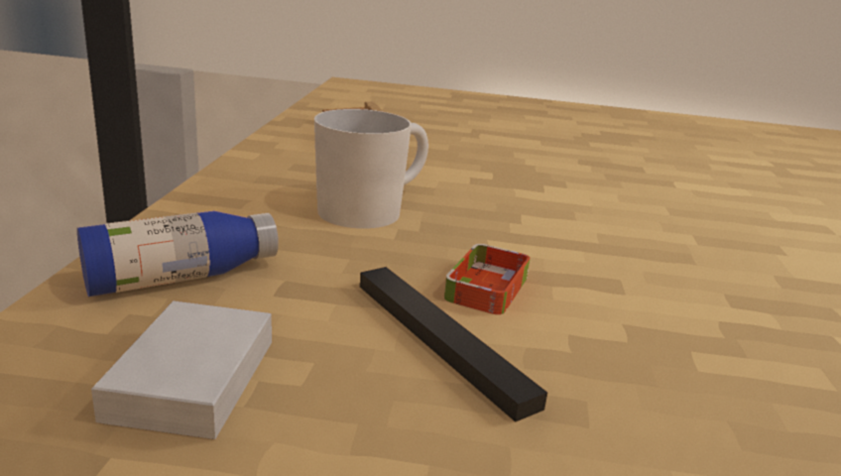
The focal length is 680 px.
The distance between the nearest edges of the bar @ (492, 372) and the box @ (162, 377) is 0.078 metres.
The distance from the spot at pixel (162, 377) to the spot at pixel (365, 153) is 0.250 metres.
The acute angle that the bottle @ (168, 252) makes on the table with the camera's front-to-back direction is 57 deg.
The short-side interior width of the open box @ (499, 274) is 0.038 metres.
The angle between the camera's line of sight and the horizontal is 24 deg.
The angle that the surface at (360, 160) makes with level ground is 87 deg.
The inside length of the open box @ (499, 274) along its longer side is 0.063 metres.
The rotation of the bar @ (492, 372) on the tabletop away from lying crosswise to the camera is 56 deg.
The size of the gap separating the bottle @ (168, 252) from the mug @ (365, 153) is 0.075 metres.
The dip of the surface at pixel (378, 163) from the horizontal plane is 87 deg.
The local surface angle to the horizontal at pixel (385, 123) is 88 deg.
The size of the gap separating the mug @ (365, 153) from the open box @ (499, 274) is 0.089 metres.
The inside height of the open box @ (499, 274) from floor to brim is 0.014 metres.
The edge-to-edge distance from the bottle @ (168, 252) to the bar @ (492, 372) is 0.059 metres.
